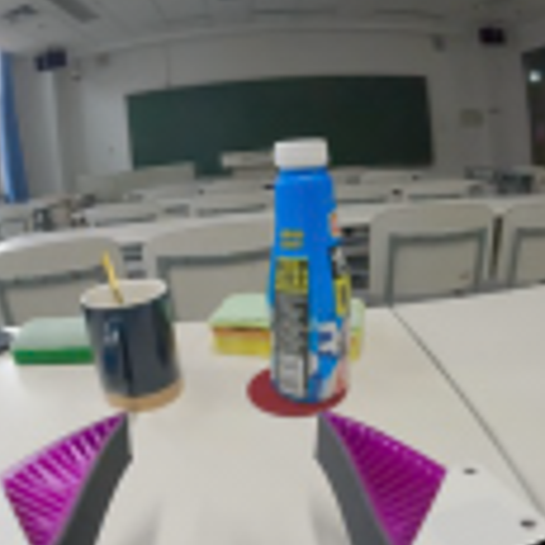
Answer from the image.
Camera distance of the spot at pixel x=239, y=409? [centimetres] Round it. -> 33 cm
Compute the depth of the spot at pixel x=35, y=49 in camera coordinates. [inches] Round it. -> 177 in
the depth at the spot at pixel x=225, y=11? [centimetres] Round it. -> 461 cm
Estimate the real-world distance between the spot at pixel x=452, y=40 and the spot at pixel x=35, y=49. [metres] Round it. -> 6.41 m
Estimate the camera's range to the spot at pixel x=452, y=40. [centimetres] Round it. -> 552 cm
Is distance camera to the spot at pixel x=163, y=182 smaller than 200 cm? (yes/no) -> no
